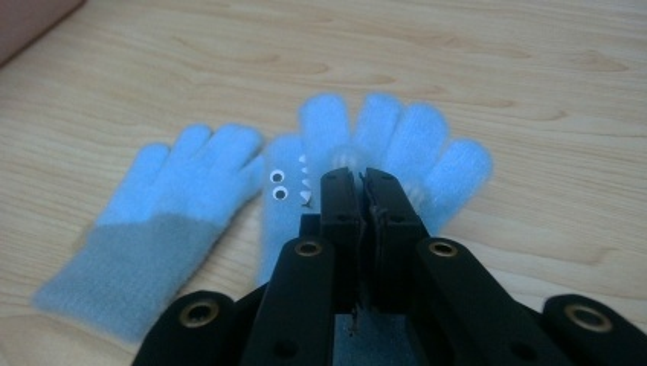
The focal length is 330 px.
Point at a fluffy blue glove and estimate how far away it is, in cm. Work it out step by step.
Pixel: (189, 182)
Opposite edges: (81, 320), (234, 126)
Span in the image = √((234 − 81)² + (320 − 126)²) = 247 px
True span ≈ 12.6 cm
Distance = focal length × true span ÷ span in the image = 330 × 12.6 ÷ 247 = 16.8 cm
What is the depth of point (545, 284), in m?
0.161
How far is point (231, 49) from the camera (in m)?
0.270
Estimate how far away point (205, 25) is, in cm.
28.9
